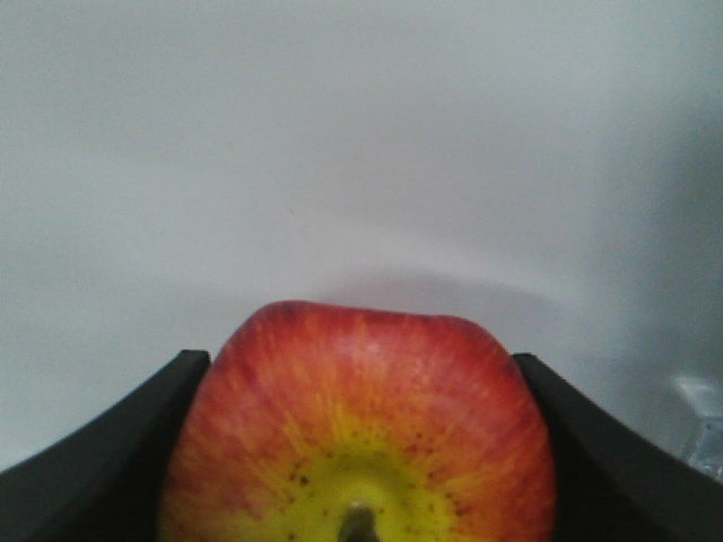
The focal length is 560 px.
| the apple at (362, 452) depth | 3 inches. |
